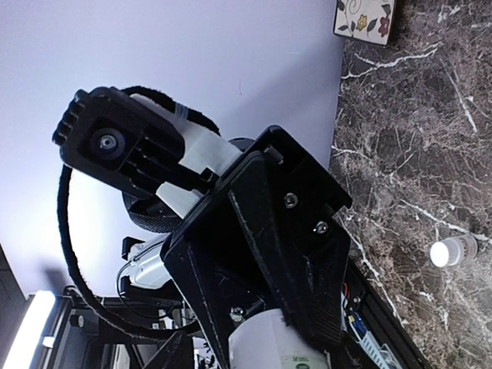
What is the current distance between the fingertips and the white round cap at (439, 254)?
approx 10.4 inches

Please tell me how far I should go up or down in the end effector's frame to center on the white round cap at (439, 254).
down 3.2 inches

